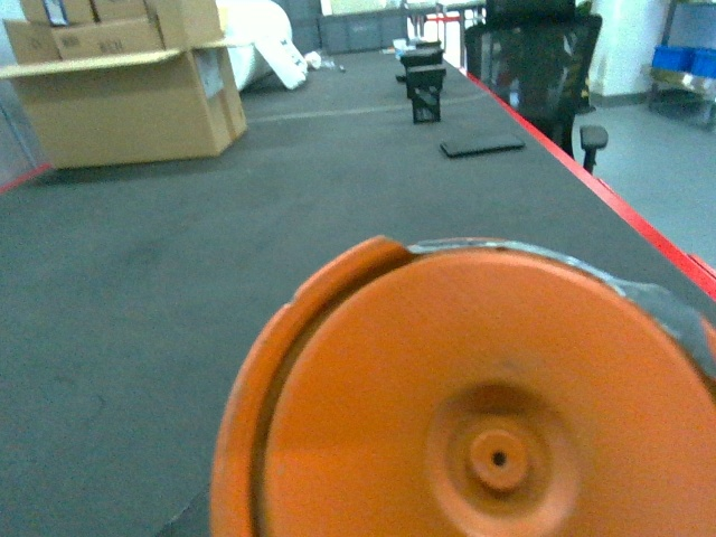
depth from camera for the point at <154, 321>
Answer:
Approx. 55.7 cm.
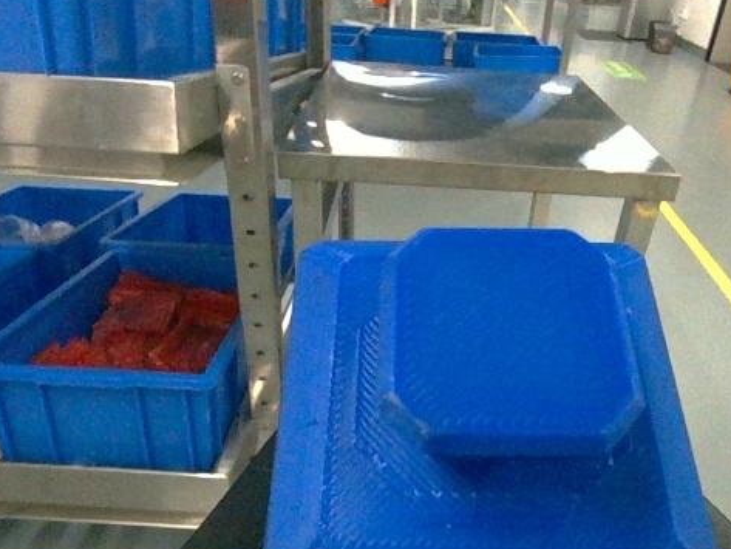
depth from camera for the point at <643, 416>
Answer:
Approx. 6.5 cm.
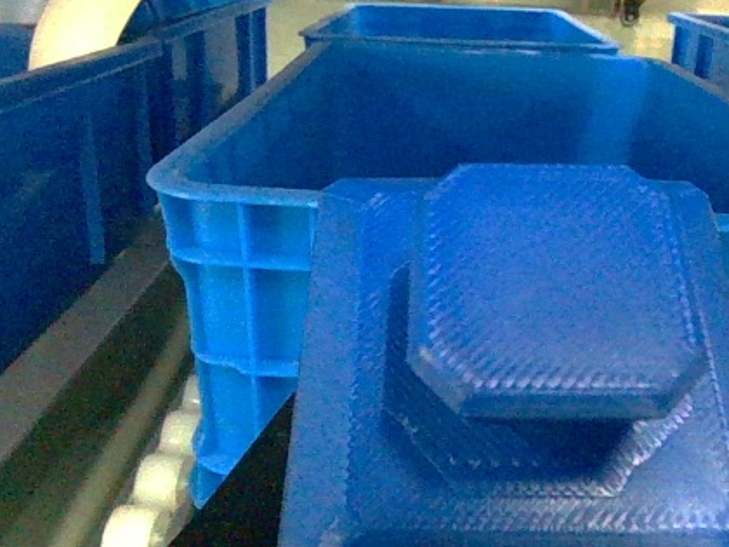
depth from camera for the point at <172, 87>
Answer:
Approx. 67.8 cm.
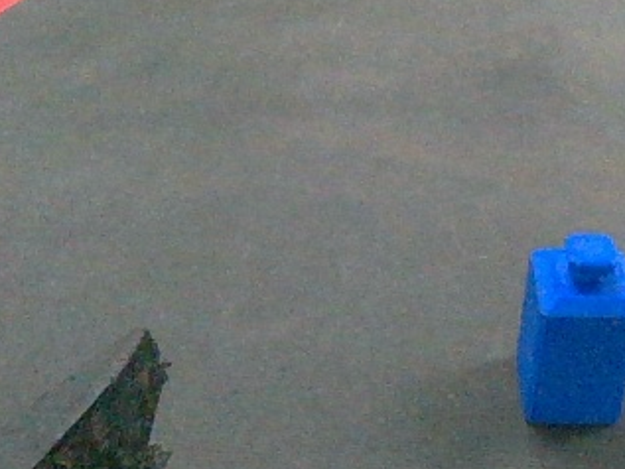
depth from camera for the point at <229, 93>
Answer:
Approx. 68.8 cm.
